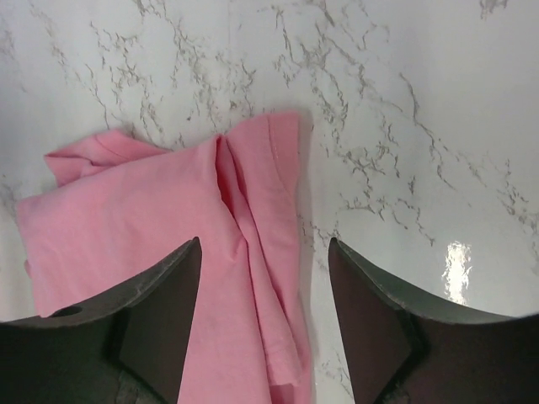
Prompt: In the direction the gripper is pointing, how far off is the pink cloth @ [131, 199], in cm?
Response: 6.4

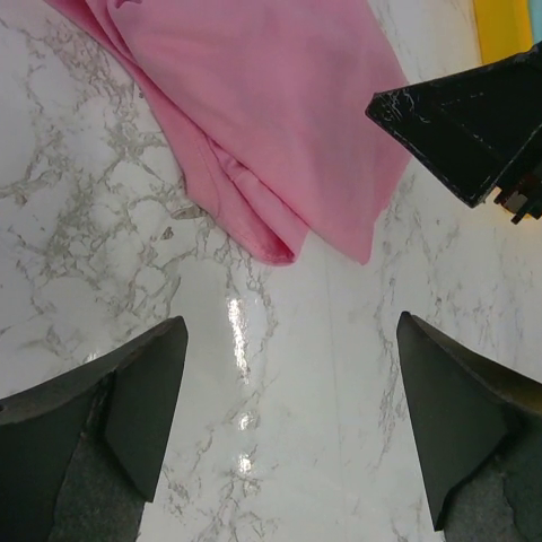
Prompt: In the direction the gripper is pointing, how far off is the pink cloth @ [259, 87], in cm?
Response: 19.2

